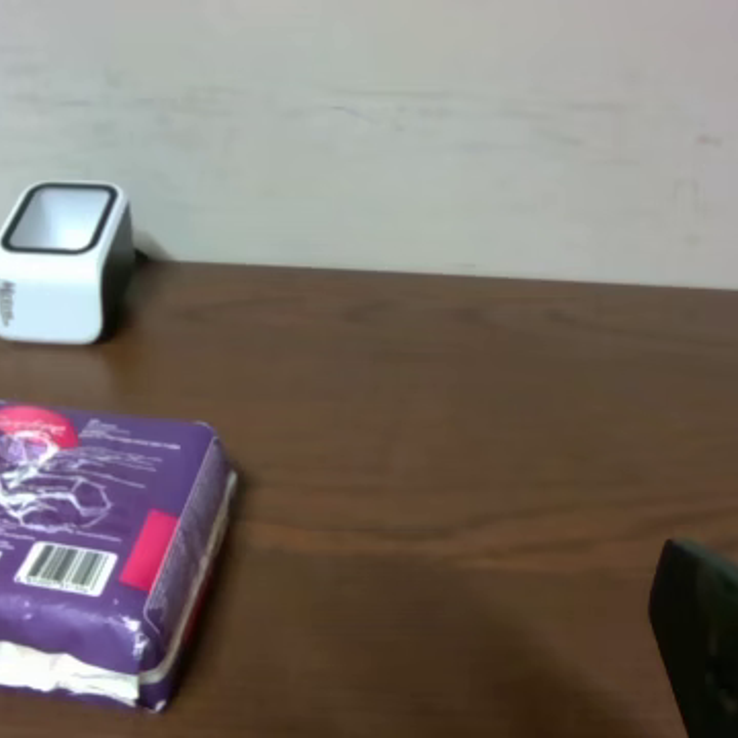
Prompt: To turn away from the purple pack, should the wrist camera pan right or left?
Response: Right.

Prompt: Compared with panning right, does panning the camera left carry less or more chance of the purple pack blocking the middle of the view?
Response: More.

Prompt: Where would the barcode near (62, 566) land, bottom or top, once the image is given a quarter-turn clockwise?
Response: Top.

